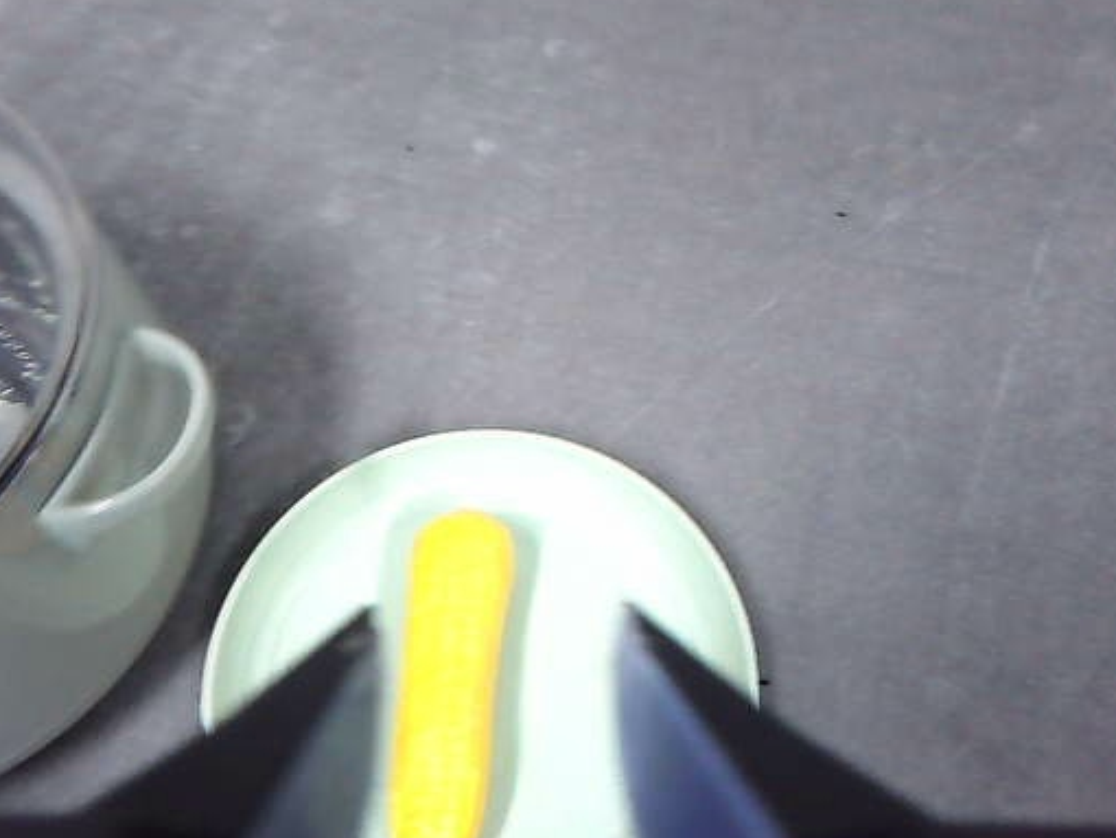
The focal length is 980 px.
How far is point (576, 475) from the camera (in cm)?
40.5
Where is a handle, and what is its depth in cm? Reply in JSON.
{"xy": [73, 519], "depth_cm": 28.8}
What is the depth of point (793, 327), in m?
0.461
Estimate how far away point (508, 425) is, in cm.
44.2
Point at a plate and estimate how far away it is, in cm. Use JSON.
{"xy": [602, 539], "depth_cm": 40.2}
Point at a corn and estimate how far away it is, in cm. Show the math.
Position in the image: (462, 563)
Endpoints: (401, 696), (492, 706)
Apparent size = sqrt((492 - 401)^2 + (706 - 696)^2) = 92 px
Physical size ≈ 3.2 cm
Depth = focal length * physical size / apparent size = 980 * 3.2 / 92 = 34.1 cm
